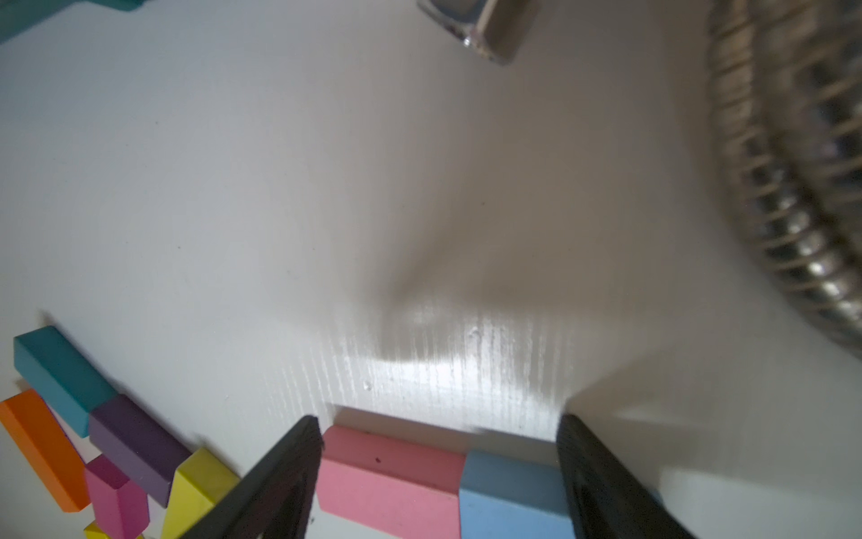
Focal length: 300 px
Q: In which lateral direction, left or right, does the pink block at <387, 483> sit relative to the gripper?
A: Left.
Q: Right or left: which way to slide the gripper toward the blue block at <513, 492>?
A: Right.
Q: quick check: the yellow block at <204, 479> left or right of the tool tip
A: Left.
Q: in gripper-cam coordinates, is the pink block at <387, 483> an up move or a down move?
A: Down.
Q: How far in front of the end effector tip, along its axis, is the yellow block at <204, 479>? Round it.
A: 3 cm.
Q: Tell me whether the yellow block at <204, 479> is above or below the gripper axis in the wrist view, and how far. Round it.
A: 7 cm down.
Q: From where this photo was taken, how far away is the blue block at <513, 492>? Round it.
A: 9 cm.
